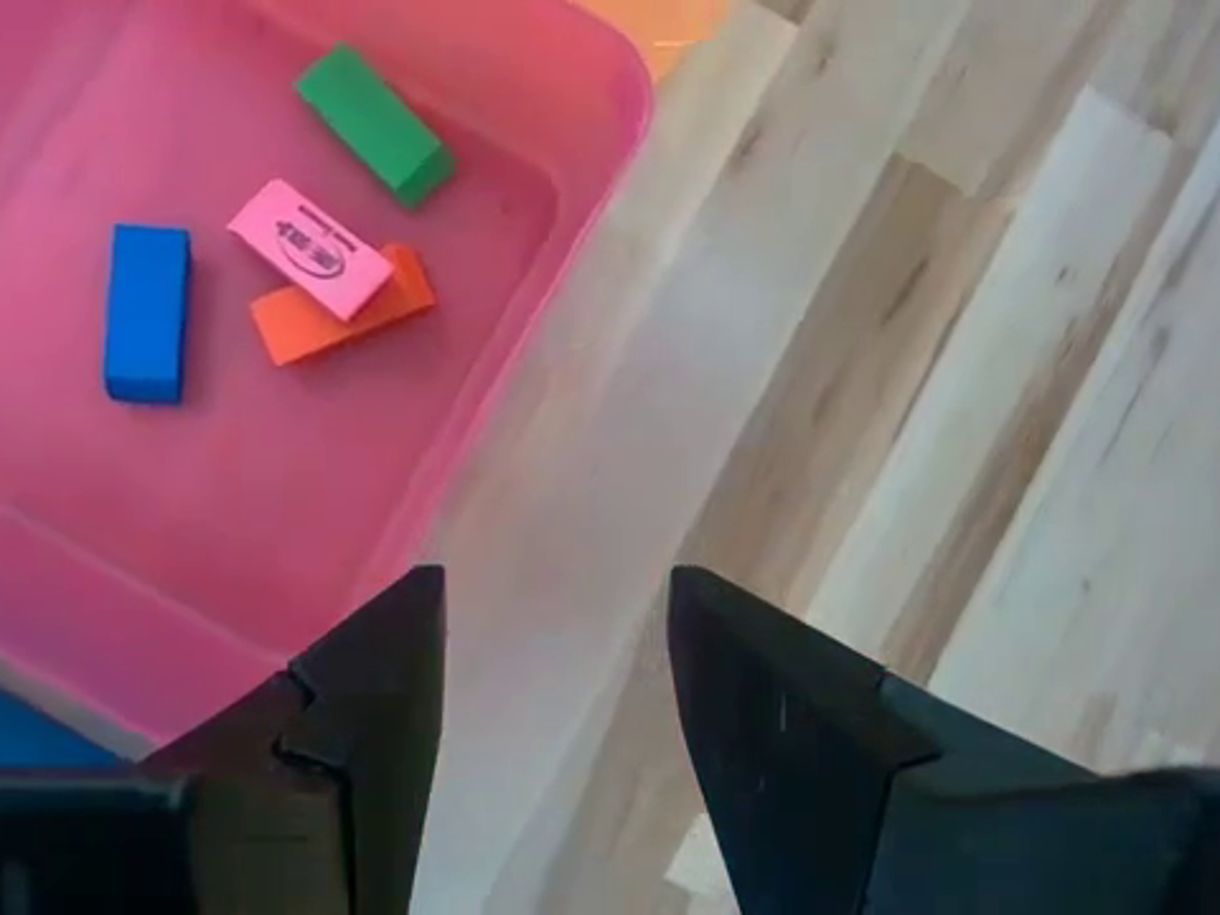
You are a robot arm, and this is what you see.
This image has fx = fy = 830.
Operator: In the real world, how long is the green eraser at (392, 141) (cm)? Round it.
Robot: 5
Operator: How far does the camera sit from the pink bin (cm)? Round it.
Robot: 24
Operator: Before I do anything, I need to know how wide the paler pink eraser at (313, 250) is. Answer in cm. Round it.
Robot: 2
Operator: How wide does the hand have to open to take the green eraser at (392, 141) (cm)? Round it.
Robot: 2
